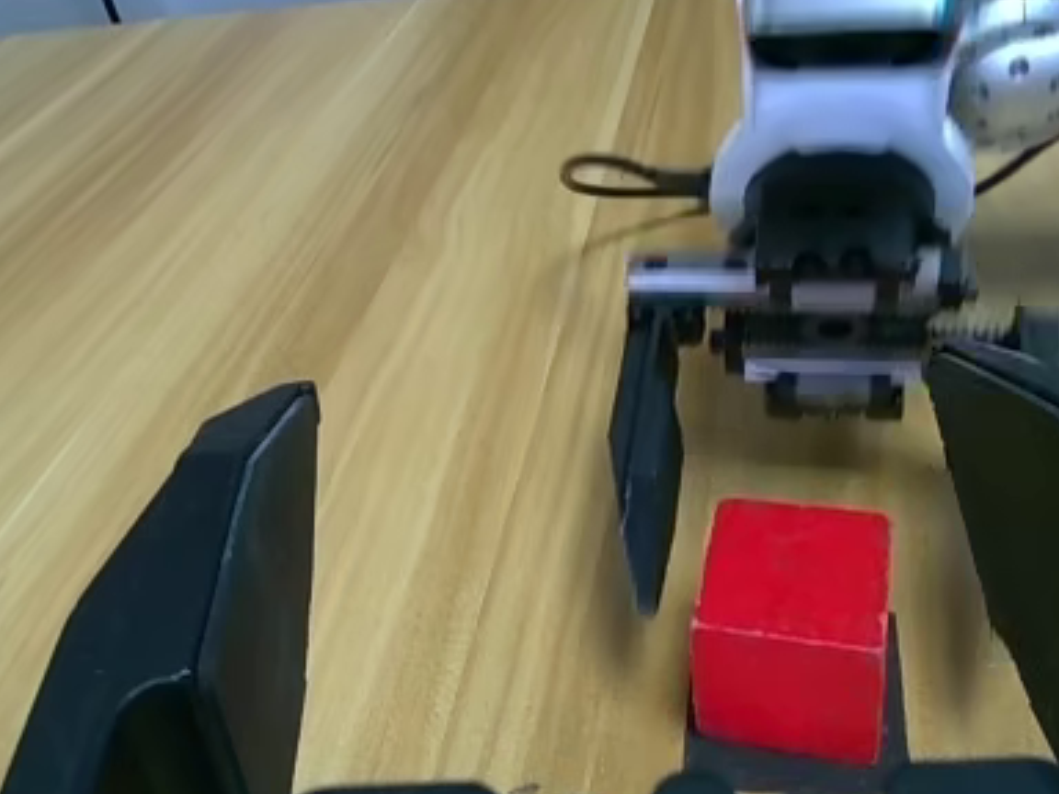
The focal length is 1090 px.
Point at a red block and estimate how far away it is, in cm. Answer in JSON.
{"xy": [787, 652], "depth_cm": 22.9}
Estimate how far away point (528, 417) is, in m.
0.351
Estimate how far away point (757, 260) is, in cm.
26.2
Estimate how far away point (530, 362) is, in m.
0.375
